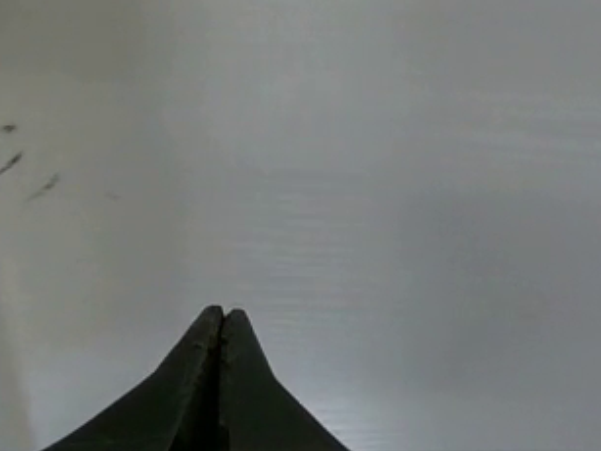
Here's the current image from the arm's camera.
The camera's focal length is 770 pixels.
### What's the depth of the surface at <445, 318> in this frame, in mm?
285 millimetres.

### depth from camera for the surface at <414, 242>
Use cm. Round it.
28 centimetres.

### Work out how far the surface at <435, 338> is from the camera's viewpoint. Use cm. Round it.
29 centimetres.

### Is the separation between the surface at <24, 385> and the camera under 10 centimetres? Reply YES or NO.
NO.

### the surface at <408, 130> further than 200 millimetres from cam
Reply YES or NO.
YES.

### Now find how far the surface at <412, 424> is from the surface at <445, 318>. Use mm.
42 millimetres.

